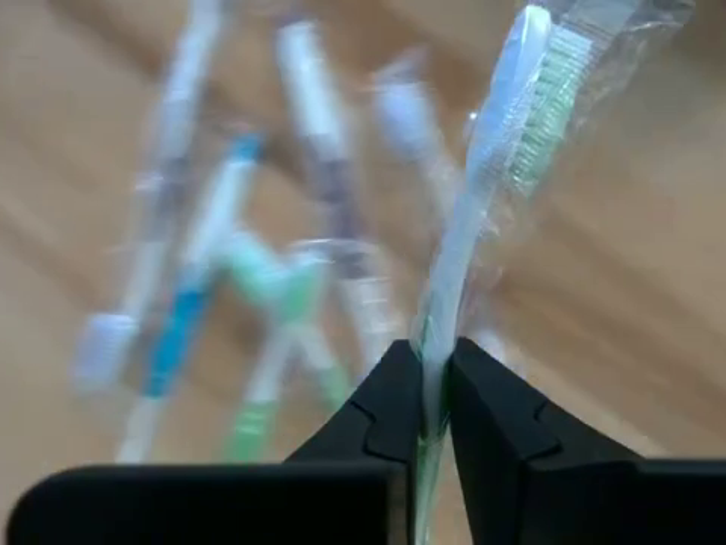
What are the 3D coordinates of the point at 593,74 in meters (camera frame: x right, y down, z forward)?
(0.093, -0.079, 0.191)

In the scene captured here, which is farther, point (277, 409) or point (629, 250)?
point (277, 409)

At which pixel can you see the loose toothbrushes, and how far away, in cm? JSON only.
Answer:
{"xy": [180, 326], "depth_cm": 21.5}

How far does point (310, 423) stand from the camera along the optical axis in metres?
0.205

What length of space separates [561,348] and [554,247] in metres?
0.040

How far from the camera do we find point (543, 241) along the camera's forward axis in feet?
0.632

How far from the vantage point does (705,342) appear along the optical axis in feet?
0.597

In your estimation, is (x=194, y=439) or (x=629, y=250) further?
(x=194, y=439)

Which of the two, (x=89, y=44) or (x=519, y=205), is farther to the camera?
(x=89, y=44)

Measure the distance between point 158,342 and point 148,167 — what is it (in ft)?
0.252

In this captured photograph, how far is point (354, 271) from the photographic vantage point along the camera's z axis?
0.203 metres

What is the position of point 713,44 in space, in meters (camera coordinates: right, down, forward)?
(0.138, -0.090, 0.184)

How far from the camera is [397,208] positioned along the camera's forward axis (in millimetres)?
202

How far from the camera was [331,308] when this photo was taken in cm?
20.5

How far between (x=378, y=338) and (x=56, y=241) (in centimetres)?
15.2

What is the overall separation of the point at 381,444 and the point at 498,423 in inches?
0.66

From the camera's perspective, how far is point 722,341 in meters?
0.181

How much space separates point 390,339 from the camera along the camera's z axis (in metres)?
0.199
